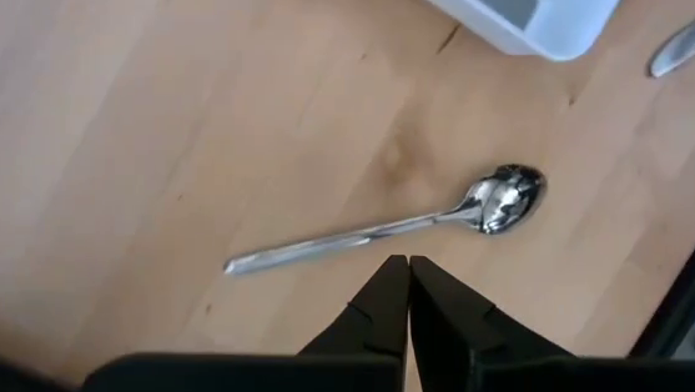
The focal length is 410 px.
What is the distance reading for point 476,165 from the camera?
245 mm

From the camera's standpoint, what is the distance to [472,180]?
9.67 inches

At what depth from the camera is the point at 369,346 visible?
0.194ft

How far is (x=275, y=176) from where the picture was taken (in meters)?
0.23

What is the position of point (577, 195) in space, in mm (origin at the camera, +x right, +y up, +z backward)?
(149, 0, -257)

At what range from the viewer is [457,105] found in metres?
0.24

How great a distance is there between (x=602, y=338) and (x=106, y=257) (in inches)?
12.60

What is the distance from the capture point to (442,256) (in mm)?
249

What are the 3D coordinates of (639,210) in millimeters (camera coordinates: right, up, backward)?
(198, -10, -266)

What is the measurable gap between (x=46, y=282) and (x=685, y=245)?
1.319 ft

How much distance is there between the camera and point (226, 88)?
0.716 feet

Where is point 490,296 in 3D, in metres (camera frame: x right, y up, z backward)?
(0.093, -0.065, -0.258)

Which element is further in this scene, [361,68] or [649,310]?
[649,310]

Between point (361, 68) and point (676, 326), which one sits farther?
point (676, 326)

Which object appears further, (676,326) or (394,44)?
(676,326)

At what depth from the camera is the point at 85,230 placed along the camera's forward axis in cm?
21.5

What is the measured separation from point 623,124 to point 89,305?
33.7cm

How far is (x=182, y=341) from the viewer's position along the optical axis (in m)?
0.23

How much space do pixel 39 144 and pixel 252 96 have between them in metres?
0.11

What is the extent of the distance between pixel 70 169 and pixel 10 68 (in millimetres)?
54
